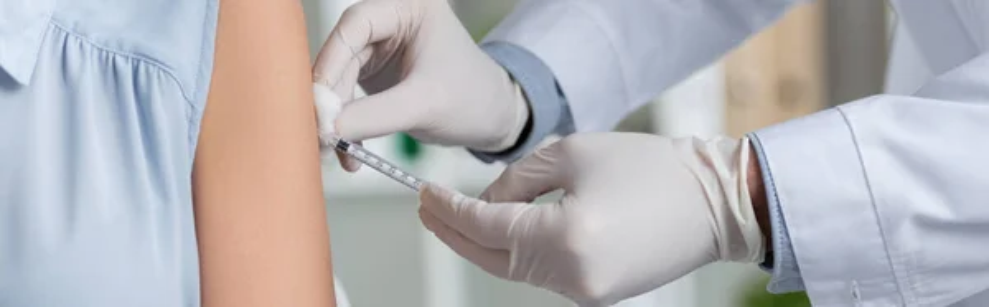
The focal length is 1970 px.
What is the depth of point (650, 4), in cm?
128.3
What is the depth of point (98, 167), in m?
0.872
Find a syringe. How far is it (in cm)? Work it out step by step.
Location: (376, 162)
Opposite edges: (330, 137), (421, 187)
Span in pixels = √((421 − 330)² + (187 − 137)²) = 104 px
True span ≈ 5.4 cm
Depth = focal length × true span / span in pixels = 1970 × 5.4 / 104 = 102.3 cm
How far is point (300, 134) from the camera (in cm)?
93.9
